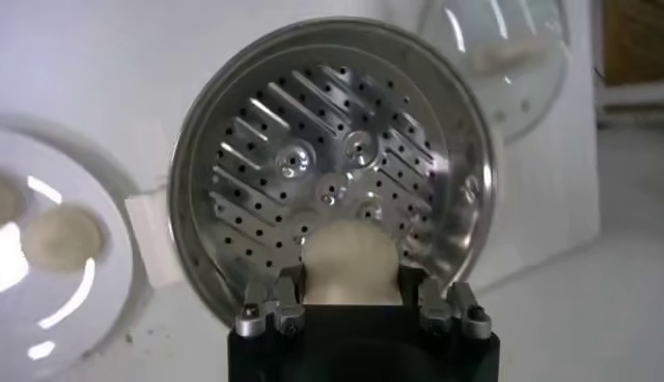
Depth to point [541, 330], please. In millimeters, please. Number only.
499
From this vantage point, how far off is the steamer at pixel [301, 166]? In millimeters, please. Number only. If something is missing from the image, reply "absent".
346
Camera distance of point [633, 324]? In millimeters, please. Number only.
471
